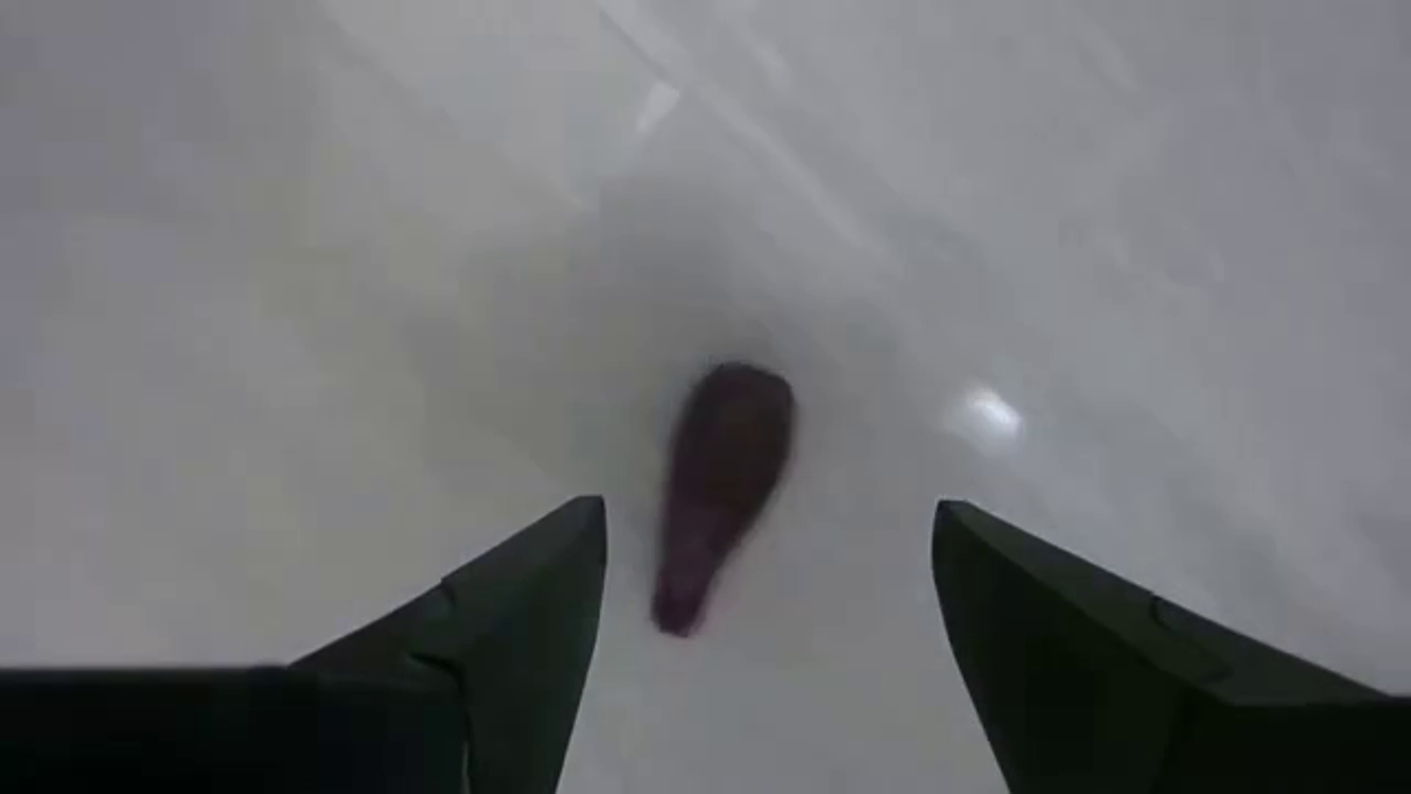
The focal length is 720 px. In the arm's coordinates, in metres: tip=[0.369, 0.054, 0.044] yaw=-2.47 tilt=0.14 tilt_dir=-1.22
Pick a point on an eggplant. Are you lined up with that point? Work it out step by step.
Eggplant: at (722, 490)
Where the gripper would land: (757, 463)
Gap right in the picture ≈ -0.007 m
Gap up in the picture ≈ -0.004 m
Picture right, in the arm's axes = (cos(yaw), sin(yaw)) = (cos(-2.47), sin(-2.47)) = (-0.783, -0.622)
Picture up, in the arm's axes = (-sin(yaw), cos(yaw)) = (0.622, -0.783)
Move = gap right × picture right + gap up × picture up = -0.007 × (-0.783, -0.622) + (-0.004) × (0.622, -0.783) = (0.003, 0.007) m
New position = tip + move = (0.369, 0.054) + (0.003, 0.007) = (0.372, 0.061) m
Length of the move = √(0.003² + 0.007²) = 0.008 m
Lined up (within 0.02 m)? 0.008 < 0.02, so yes
